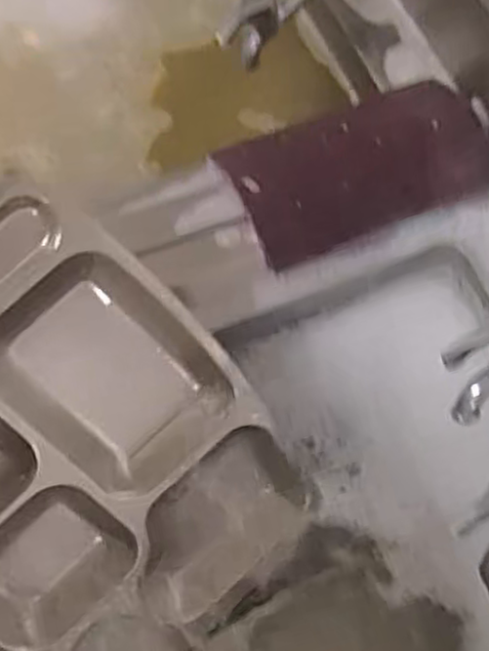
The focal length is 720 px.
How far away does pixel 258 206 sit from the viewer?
24.46 inches

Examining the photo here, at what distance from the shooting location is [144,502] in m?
0.523

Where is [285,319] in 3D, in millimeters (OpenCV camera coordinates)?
(38, -5, 652)

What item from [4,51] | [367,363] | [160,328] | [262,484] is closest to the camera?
[160,328]

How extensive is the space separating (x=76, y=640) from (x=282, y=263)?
339 mm

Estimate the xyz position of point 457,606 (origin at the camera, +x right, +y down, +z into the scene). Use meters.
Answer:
(0.170, 0.224, 0.548)

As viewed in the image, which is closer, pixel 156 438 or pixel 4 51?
pixel 156 438

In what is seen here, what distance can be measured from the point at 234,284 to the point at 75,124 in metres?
0.281

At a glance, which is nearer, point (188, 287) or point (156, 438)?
point (156, 438)

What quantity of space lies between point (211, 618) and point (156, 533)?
85 mm

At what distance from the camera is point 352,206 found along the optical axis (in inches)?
24.57

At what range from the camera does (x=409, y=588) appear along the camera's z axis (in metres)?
0.561

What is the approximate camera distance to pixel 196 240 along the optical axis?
0.603 meters

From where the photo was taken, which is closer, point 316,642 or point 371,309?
point 316,642

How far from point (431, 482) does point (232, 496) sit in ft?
0.560

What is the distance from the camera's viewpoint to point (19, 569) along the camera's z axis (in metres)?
0.577

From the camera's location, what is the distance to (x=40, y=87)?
2.551ft

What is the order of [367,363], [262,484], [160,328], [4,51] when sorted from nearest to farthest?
[160,328] → [262,484] → [367,363] → [4,51]

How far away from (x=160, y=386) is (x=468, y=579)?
12.18 inches

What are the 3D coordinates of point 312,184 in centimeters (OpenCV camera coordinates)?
(6.0, -12.1, 63.1)

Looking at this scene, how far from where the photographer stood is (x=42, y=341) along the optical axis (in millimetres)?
628

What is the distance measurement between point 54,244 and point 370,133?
0.324 meters

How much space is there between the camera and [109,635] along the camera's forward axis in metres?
0.540
